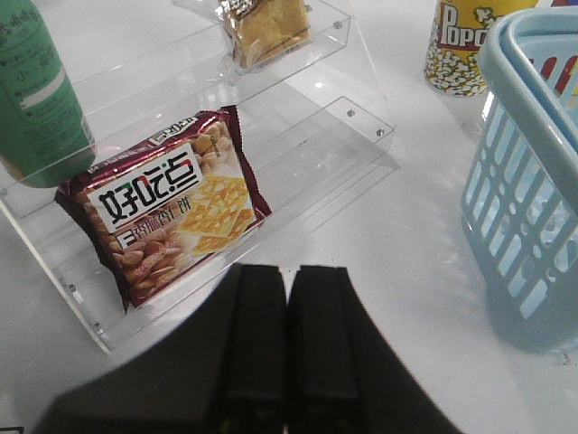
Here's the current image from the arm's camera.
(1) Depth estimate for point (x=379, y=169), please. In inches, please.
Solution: 19.0 inches.
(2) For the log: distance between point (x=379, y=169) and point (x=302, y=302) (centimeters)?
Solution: 40.0 centimeters.
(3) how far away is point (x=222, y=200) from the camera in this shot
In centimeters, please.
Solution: 36.8 centimeters.
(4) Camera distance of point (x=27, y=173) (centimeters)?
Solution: 31.4 centimeters.
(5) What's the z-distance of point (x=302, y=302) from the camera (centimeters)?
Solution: 9.7 centimeters.
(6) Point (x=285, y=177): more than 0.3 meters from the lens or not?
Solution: Yes.
